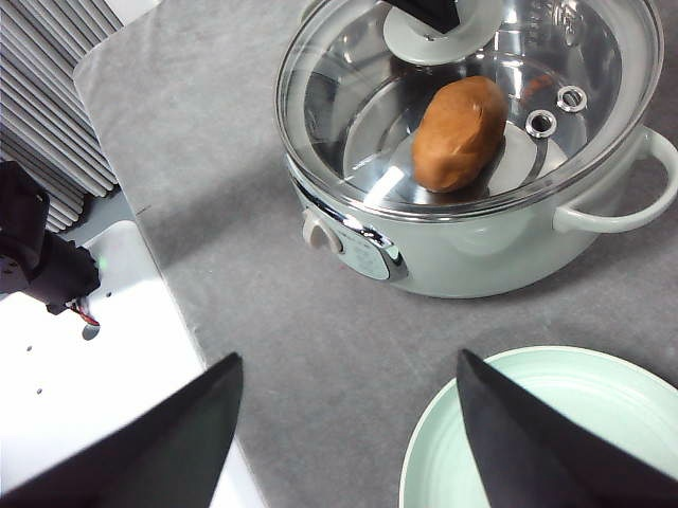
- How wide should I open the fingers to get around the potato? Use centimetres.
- 5.9cm
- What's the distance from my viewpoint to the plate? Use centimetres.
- 31.8cm
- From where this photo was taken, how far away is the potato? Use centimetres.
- 32.7cm
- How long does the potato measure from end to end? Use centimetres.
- 8.8cm
